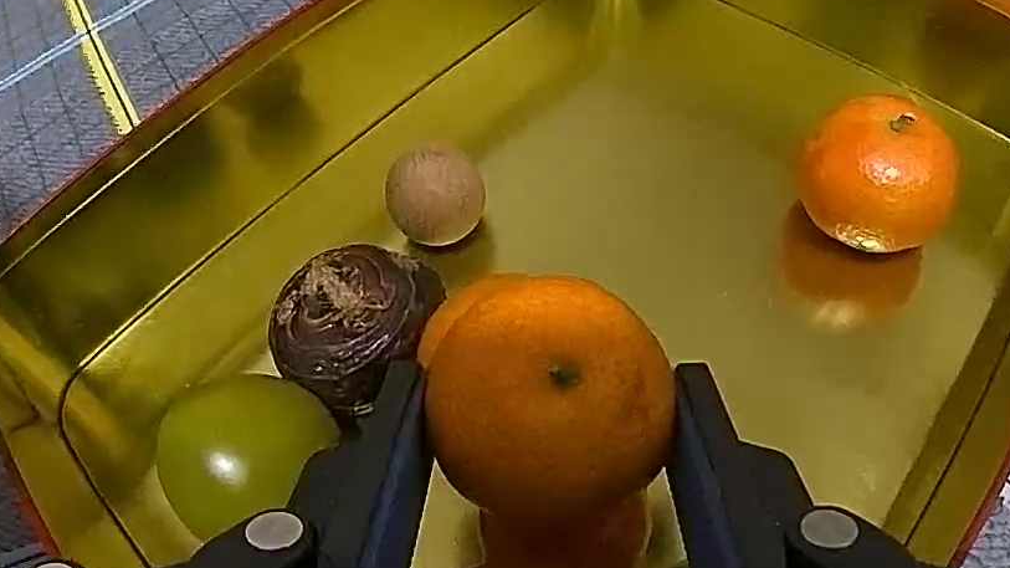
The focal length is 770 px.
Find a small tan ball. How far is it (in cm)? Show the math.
Position in the image: (434, 193)
Opposite edges: (435, 143), (435, 246)
Size in the image = 246 - 143 = 103 px
Physical size ≈ 2.4 cm
Distance = focal length * physical size / size in the image = 770 * 2.4 / 103 = 17.9 cm
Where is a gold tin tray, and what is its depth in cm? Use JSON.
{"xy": [634, 30], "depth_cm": 24.2}
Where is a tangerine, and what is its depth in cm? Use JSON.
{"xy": [875, 170], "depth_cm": 16.2}
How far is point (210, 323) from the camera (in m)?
0.18
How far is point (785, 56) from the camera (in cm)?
22.8
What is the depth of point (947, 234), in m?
0.18
